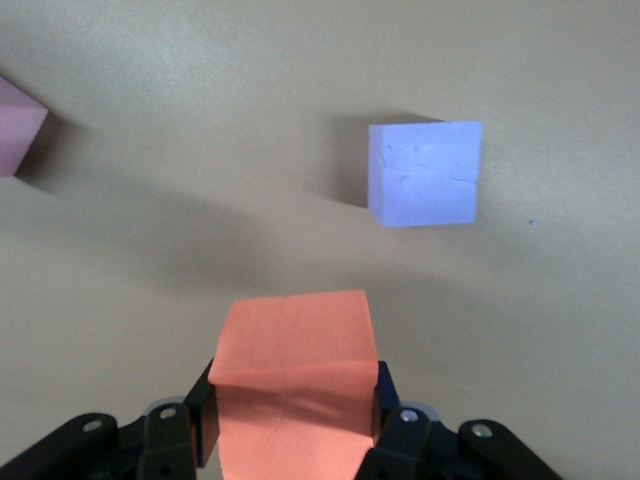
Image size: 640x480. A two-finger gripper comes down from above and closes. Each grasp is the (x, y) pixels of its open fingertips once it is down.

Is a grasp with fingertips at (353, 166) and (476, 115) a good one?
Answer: Yes

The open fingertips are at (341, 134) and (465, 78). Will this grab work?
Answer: No

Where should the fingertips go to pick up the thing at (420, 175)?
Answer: [[409, 109], [440, 227]]

